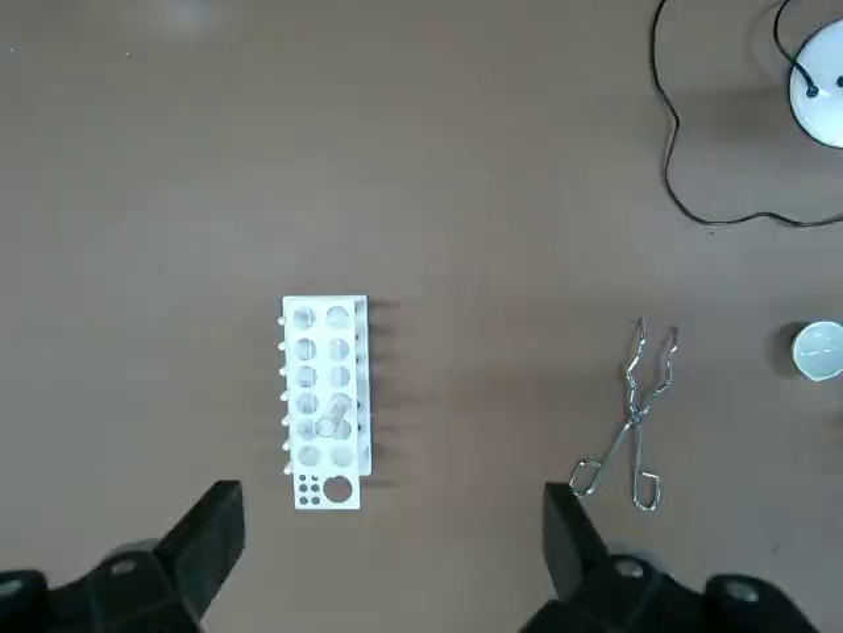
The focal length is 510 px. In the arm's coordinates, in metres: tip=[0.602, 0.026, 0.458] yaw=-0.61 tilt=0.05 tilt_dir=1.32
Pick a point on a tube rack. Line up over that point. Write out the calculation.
Tube rack: at (326, 398)
Spot straight below the gripper: (430, 336)
Gap right in the picture: about -0.106 m
Gap up in the picture: about -0.054 m
Picture right, in the arm's axes = (cos(yaw), sin(yaw)) = (cos(-0.61), sin(-0.61)) = (0.820, -0.573)
Picture up, in the arm's axes = (-sin(yaw), cos(yaw)) = (0.573, 0.820)
Move = gap right * picture right + gap up * picture up = -0.106 * (0.820, -0.573) + (-0.054) * (0.573, 0.820) = (-0.118, 0.016) m
Target = tip + move = (0.602, 0.026) + (-0.118, 0.016) = (0.484, 0.042) m
Length of the move = sqrt((-0.118)^2 + 0.016^2) = 0.119 m
Already lined up (within 0.02 m)? 0.119 >= 0.02, so no
